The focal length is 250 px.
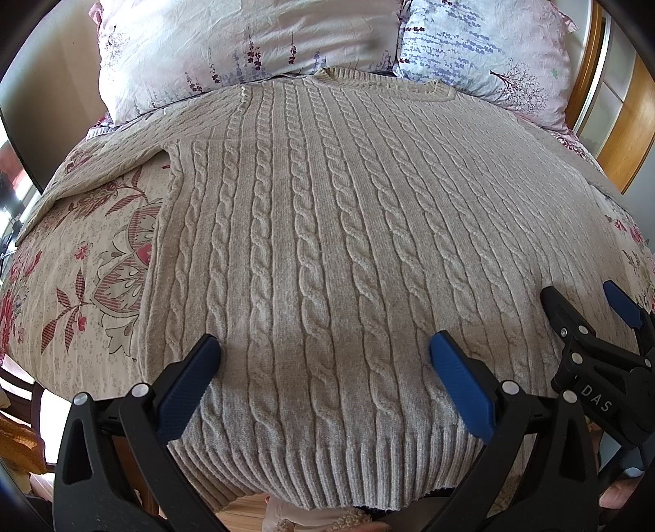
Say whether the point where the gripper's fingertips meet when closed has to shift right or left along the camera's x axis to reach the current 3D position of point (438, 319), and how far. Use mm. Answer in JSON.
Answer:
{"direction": "right", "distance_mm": 54}

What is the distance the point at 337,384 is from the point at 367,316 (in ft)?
0.110

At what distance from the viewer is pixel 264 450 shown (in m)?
0.082

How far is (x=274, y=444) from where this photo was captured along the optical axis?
0.083 metres

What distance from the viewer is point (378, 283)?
0.120 meters

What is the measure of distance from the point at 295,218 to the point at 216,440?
12.3cm

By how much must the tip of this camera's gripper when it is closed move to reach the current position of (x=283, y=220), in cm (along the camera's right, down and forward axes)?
(-2.4, -6.2, 1.1)

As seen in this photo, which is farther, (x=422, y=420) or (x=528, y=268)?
(x=528, y=268)

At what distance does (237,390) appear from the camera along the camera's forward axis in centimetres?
9.5

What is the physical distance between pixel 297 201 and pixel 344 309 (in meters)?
0.073

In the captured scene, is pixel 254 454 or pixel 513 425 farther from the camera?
pixel 254 454

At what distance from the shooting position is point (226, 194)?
153 mm

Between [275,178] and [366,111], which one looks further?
[366,111]

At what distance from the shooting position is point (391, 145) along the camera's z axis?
186 millimetres

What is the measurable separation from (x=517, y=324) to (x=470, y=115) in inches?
11.02

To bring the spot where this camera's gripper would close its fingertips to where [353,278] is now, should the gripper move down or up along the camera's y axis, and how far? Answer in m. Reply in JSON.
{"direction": "up", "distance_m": 0.029}

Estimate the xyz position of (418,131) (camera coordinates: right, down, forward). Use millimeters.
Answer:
(88, -129, 204)

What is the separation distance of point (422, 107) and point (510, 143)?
0.117 m

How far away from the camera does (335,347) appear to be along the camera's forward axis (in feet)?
0.346

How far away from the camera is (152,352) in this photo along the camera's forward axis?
9.9 cm

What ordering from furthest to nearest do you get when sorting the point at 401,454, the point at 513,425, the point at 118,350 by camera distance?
the point at 118,350 → the point at 401,454 → the point at 513,425

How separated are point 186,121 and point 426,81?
349 millimetres

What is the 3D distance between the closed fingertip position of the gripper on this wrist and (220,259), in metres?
0.070

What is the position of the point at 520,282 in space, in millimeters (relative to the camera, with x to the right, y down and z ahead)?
(116, 9, 118)

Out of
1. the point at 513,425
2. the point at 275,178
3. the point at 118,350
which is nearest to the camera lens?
the point at 513,425

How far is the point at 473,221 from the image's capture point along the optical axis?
0.466 feet

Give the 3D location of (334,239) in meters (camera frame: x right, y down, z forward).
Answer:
(0.004, -0.015, 0.134)
